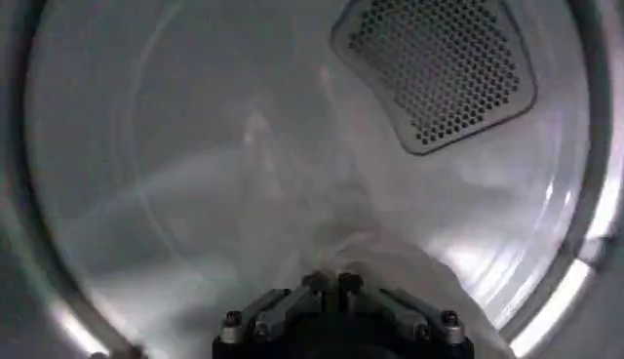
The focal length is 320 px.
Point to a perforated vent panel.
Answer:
(434, 67)

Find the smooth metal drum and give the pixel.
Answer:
[146,196]

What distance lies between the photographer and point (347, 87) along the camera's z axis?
19.2 centimetres

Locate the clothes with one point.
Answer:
(391, 259)
